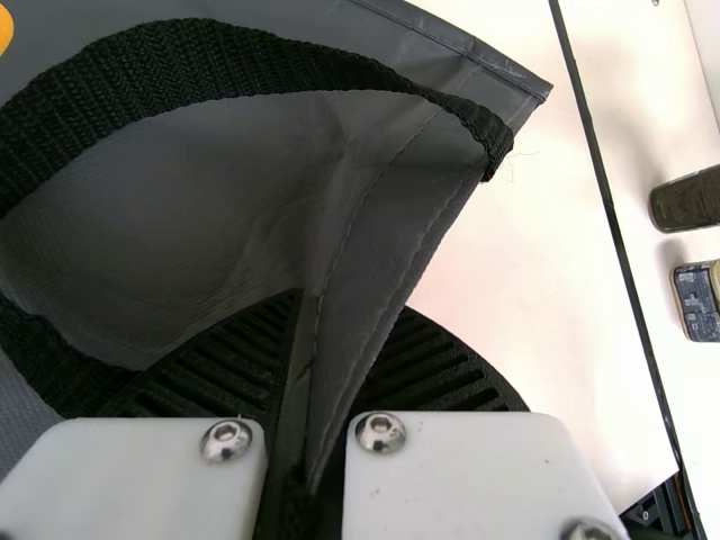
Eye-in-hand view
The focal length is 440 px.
The bag located at (x=204, y=214): more than 13 cm from the lens or not?
Yep

Point (x=146, y=141) and point (x=555, y=122): how much farther off is the second one, in centimetres? A rough figure will do.
28 cm

From where the camera stands, is point (x=587, y=246) or point (x=672, y=47) closer?
Point (x=587, y=246)

